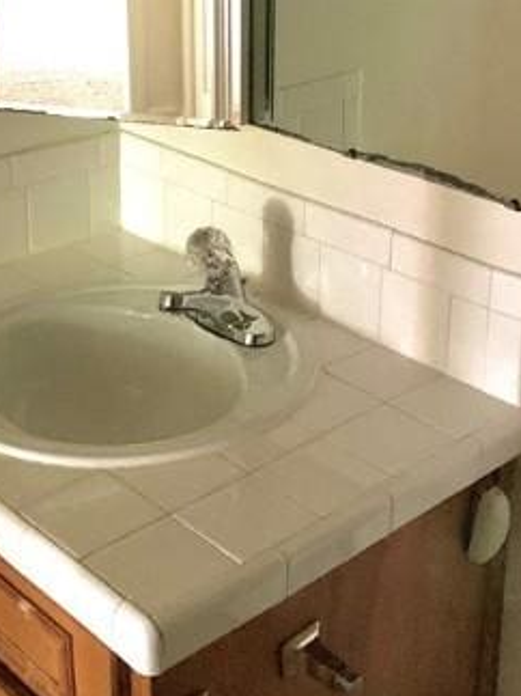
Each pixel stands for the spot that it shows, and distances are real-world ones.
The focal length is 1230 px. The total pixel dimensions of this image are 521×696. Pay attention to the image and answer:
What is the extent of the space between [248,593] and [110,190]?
886mm

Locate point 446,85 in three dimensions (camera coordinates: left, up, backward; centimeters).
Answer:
(-22, 31, -144)

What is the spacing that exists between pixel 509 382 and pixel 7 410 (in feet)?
2.05

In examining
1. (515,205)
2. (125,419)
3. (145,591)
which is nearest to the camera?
(145,591)

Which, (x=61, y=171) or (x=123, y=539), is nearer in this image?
(x=123, y=539)

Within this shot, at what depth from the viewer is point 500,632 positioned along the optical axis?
61.2 inches

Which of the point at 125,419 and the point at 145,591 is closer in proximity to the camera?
the point at 145,591

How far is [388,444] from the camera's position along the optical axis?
135cm

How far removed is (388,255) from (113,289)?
40cm

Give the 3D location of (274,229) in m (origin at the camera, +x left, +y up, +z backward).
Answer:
(-0.02, 0.16, -1.64)

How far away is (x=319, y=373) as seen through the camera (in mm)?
1486

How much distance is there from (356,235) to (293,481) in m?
0.38

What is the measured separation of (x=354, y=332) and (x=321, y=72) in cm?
34

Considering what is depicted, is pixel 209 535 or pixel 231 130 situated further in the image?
pixel 231 130

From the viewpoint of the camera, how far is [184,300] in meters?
1.56

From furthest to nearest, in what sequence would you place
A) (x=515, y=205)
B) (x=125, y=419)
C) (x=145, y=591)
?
(x=125, y=419)
(x=515, y=205)
(x=145, y=591)

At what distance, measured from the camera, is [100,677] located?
1.19m

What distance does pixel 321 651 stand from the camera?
4.24ft

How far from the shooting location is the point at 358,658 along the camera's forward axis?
4.49ft

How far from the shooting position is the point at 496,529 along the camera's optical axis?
1407 millimetres

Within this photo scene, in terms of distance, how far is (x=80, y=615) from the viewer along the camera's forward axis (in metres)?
1.16

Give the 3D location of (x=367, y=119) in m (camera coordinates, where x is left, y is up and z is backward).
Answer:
(-0.13, 0.29, -1.53)

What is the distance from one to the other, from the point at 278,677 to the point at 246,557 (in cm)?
16
